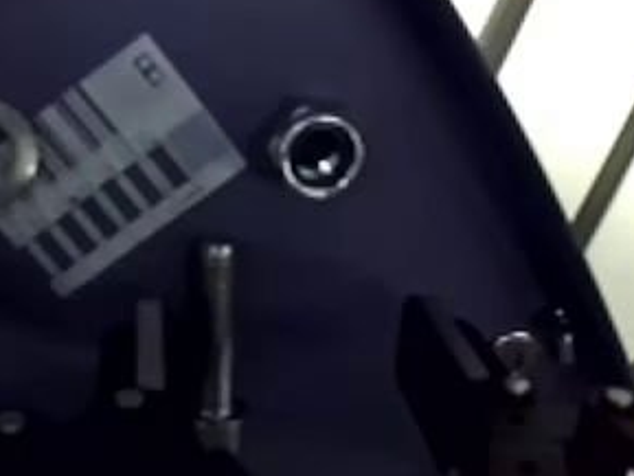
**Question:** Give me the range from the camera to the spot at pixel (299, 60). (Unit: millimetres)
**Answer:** 174 mm

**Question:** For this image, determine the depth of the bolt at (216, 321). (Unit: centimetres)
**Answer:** 18 cm

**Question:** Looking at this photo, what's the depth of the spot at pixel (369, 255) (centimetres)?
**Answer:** 20 cm

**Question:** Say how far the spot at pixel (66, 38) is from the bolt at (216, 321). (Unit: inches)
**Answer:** 3 in

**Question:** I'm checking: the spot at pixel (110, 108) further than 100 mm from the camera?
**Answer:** yes

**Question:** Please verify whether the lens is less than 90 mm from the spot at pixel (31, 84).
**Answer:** no

